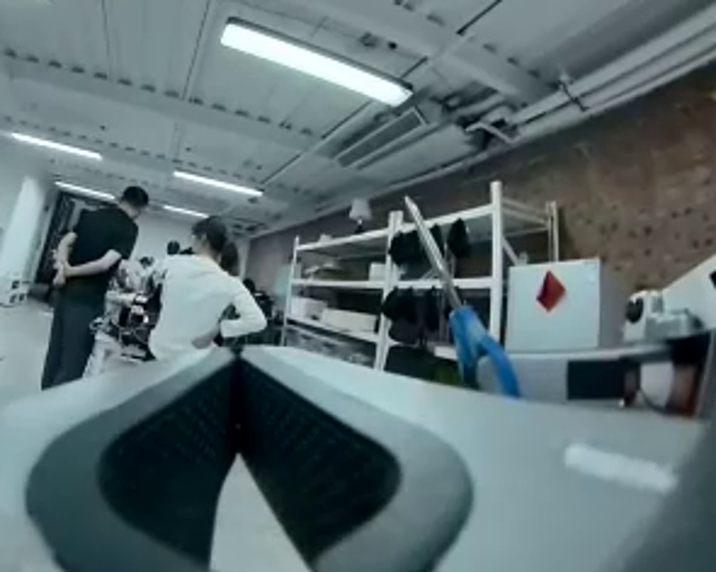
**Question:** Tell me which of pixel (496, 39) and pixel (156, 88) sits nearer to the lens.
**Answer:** pixel (496, 39)

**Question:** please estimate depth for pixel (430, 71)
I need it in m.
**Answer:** 2.30

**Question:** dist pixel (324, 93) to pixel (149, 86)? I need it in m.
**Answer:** 1.57

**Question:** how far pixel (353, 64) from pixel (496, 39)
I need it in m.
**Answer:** 0.97

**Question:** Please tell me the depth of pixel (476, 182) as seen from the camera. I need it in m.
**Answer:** 3.03

